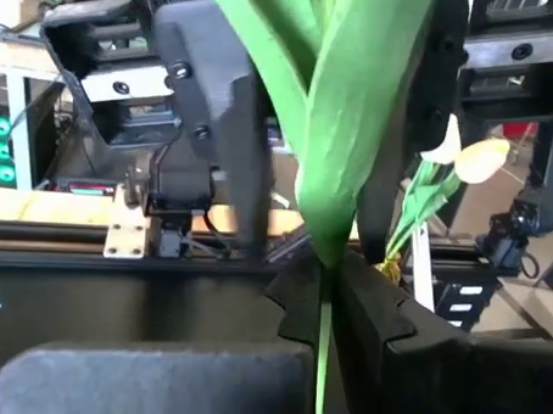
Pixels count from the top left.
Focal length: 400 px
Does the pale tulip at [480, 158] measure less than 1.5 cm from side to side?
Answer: no
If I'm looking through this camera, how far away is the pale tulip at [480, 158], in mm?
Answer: Roughly 341 mm from the viewpoint.
